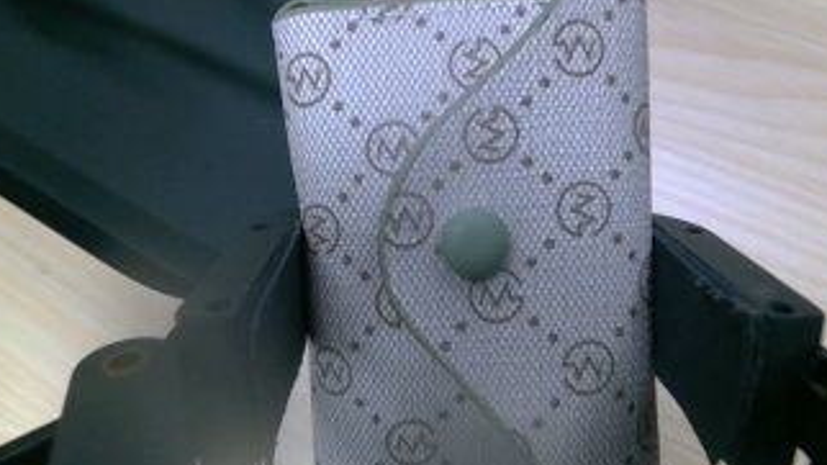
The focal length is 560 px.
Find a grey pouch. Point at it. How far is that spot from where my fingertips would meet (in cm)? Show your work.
Where the fingertips would meet: at (464, 258), depth ≈ 11.2 cm
Grey pouch: at (473, 255), depth ≈ 8.0 cm
Ahead = object depth − fingertip depth = 8.0 − 11.2 = -3.2 cm
Right of the fingertips ≈ -0.1 cm
Down from the fingertips ≈ -0.3 cm
Distance = √(ahead² + right² + down²) = √((-3.2)² + (-0.1)² + (-0.3)²) = 3.2 cm
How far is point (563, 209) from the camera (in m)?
0.081
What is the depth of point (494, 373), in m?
0.084
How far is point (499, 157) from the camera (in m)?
0.080
